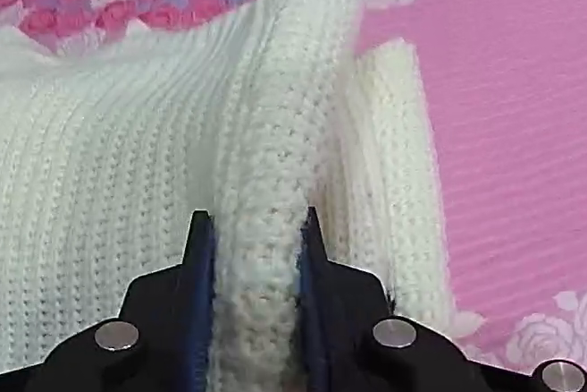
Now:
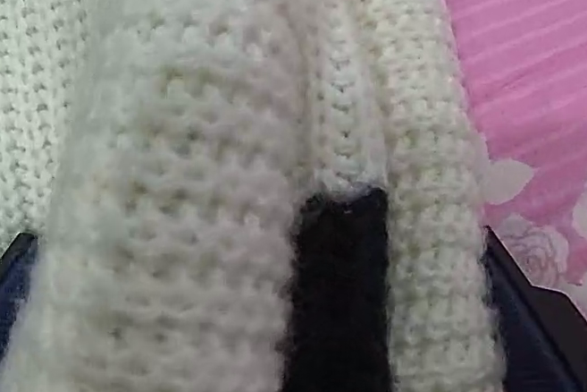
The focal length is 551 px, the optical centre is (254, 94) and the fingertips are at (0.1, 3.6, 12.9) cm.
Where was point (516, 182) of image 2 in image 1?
[473, 325]
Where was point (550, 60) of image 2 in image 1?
[503, 254]
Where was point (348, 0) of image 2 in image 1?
[377, 206]
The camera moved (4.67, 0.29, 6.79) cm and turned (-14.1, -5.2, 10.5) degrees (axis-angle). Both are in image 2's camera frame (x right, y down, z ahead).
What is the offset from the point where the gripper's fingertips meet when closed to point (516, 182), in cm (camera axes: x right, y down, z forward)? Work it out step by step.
In image 1: (473, 325)
Lens distortion: too large to triangulate
Depth ≈ 11.4 cm
Right of the camera ≈ 6.0 cm
Down from the camera ≈ 2.0 cm
From the fingertips = (right, down, depth) - fingertips = (6.0, 2.0, 11.4) - (0.1, 3.6, 12.9) = (5.9, -1.6, -1.5) cm
Between the fingers? no
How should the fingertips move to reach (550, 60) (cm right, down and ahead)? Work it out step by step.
In image 1: (503, 254)
Lens distortion: too large to triangulate
Depth ≈ 12.1 cm
Right of the camera ≈ 7.3 cm
Down from the camera ≈ -0.8 cm
From the fingertips = (right, down, depth) - fingertips = (7.3, -0.8, 12.1) - (0.1, 3.6, 12.9) = (7.2, -4.4, -0.8) cm
Between the fingers? no
